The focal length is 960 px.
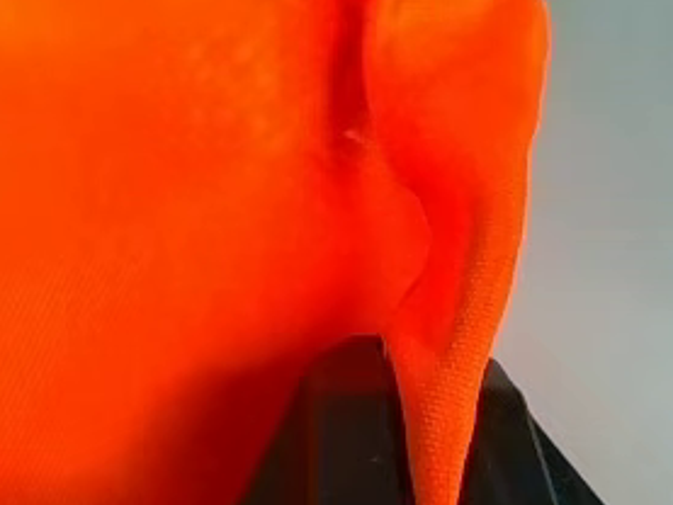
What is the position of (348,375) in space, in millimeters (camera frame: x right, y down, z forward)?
(1, 10, 78)

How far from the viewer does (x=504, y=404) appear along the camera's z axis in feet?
0.235

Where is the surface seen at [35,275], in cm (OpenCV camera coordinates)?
(-3.2, 0.2, 10.0)

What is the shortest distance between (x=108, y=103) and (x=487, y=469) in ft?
0.215

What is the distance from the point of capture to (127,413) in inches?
3.68

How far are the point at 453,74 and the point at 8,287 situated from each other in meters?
0.051

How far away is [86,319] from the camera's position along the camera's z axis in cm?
9.8

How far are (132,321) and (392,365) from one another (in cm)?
3.3

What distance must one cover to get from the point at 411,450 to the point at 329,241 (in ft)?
0.126

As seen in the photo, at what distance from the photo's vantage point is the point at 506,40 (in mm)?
104

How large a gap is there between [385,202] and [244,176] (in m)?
0.016

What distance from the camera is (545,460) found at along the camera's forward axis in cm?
6.8

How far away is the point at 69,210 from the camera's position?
4.11 inches

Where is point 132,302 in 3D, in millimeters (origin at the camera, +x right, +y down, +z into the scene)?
(-21, 5, 100)

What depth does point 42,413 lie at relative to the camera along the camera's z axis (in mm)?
92

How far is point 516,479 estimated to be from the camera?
6.7 centimetres

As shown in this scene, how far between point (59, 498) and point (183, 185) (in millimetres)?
37

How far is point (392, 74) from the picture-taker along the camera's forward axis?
0.102 m
